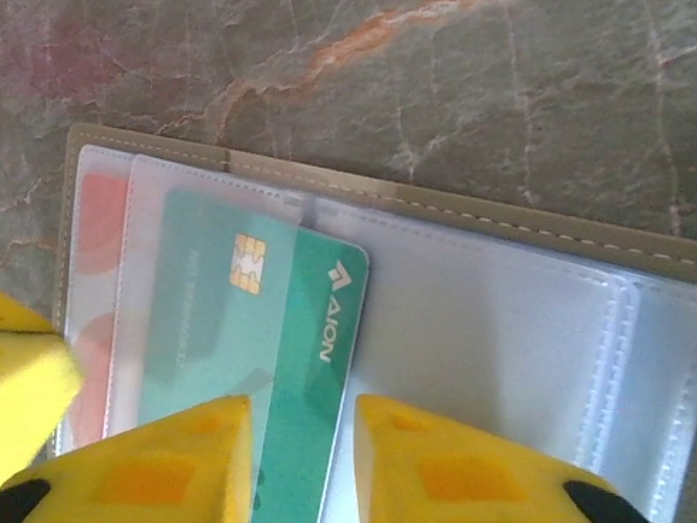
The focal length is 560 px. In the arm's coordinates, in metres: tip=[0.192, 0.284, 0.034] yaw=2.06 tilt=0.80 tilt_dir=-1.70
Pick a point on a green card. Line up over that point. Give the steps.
Green card: pixel (319, 346)
Spot straight below the gripper: (344, 402)
Gap right in the image ~ -0.005 m
Gap up in the image ~ 0.010 m
Image right, in the arm's axes = (cos(yaw), sin(yaw)) = (cos(2.06), sin(2.06)) = (-0.470, 0.883)
Image up, in the arm's axes = (-sin(yaw), cos(yaw)) = (-0.883, -0.470)
Move = gap right * image right + gap up * image up = -0.005 * (-0.470, 0.883) + 0.010 * (-0.883, -0.470) = (-0.006, -0.009) m
Goal = tip + move = (0.192, 0.284) + (-0.006, -0.009) = (0.186, 0.275) m
Length of the move = sqrt((-0.006)**2 + (-0.009)**2) = 0.011 m
Lined up to begin with (within 0.02 m)? 0.011 < 0.02, so yes
